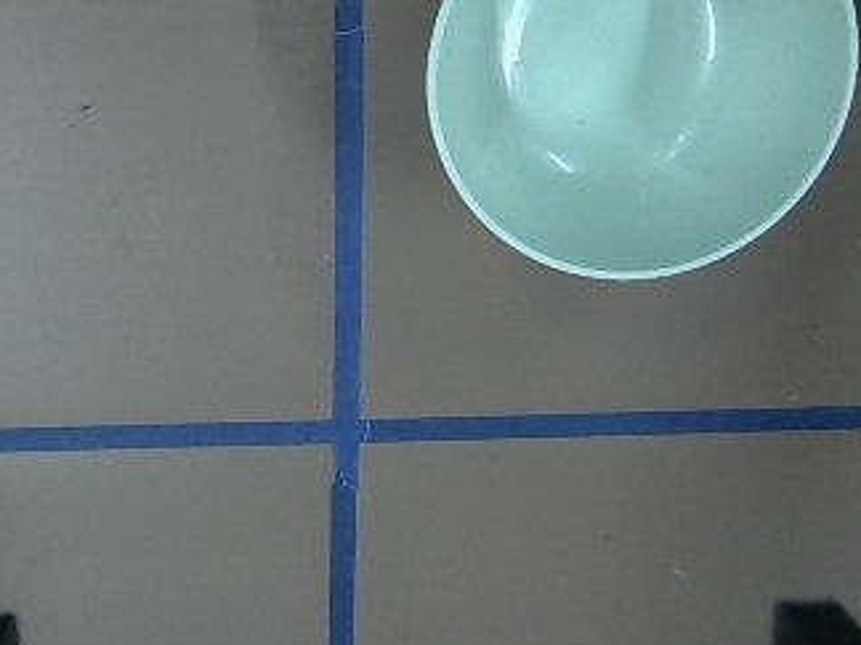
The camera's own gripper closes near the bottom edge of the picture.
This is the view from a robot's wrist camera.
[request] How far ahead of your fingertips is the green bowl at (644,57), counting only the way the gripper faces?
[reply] ~28.5 cm.
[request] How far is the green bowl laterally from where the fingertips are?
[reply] Right 10.9 cm.
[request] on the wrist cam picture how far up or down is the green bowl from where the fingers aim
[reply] Up 7.4 cm.
